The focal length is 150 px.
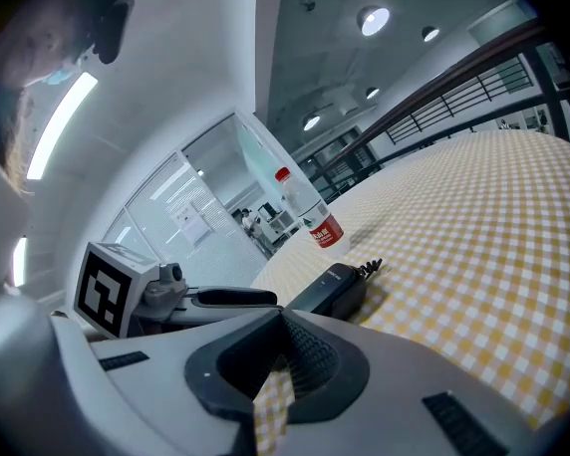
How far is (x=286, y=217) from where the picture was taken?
402.1 cm

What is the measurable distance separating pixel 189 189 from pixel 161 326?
199.4cm

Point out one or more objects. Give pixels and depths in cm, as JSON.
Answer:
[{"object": "handset", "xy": [330, 290], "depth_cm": 16.1}]

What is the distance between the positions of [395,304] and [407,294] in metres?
0.019

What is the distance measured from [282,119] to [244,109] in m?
2.689

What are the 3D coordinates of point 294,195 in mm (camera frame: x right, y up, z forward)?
(19, 65, 295)

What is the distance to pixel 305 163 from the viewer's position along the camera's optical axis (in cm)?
501.7

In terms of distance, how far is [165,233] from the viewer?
161.0cm

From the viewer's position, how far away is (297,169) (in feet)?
5.934

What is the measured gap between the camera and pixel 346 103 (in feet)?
10.683

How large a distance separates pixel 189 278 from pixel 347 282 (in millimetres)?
2087

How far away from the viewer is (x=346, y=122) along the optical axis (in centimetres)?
468.7

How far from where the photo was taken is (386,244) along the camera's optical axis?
0.238m

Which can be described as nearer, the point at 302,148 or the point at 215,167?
the point at 215,167

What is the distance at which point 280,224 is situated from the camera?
4.288 meters

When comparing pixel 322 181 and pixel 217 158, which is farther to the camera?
pixel 322 181

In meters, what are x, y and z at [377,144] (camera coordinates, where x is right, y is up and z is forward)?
(3.642, 3.330, 5.029)

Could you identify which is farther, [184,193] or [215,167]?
[215,167]
